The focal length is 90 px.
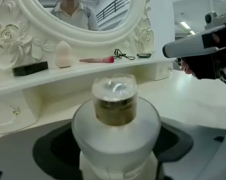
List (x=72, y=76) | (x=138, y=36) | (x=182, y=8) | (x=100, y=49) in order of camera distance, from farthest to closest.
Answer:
(x=182, y=8) → (x=138, y=36) → (x=100, y=49) → (x=72, y=76)

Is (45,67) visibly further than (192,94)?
No

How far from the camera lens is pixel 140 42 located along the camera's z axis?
13.70 inches

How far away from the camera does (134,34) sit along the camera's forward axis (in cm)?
31.8

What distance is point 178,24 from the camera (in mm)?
2868

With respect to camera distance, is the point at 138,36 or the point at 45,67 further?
the point at 138,36

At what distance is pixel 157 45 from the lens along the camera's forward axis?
1.503ft

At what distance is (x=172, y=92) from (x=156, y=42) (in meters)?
0.376

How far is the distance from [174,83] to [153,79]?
0.270 feet

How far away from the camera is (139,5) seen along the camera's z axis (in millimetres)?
272

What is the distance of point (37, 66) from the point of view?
143 millimetres

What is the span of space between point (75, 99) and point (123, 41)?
0.876 feet

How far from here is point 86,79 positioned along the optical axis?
26.1 centimetres

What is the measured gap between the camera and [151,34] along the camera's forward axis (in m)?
0.367

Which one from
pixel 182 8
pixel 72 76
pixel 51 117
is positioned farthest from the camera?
pixel 182 8

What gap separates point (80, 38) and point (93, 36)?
0.042m

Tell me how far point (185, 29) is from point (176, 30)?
52.6cm

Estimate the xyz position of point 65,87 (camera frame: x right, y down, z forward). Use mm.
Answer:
(-141, -5, 240)

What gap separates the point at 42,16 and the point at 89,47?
15.8 cm

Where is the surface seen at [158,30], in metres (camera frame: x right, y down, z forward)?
(0.297, -0.375, 0.427)

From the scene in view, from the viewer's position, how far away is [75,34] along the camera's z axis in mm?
197

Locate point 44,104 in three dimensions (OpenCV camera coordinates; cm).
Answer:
(-18.1, 4.6, 19.8)
